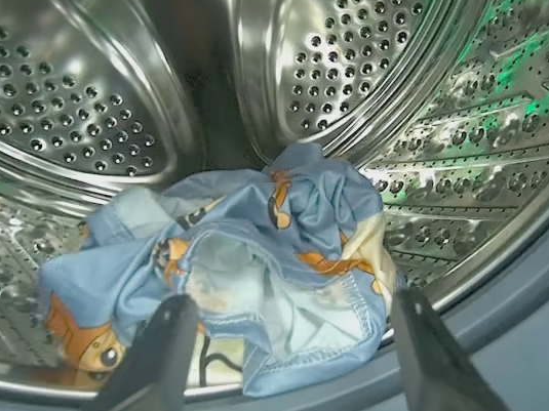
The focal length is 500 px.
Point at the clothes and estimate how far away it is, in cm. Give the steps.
Position in the image: (236, 271)
Edge pixels: (52, 332), (383, 243)
Size in the image = sqrt((383 - 52)^2 + (332 - 243)^2) = 343 px
True size: about 14.6 cm
Depth = focal length * true size / size in the image = 500 * 14.6 / 343 = 21.3 cm
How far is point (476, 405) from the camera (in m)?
0.067
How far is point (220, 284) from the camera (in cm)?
20.1
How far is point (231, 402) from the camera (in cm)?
20.4
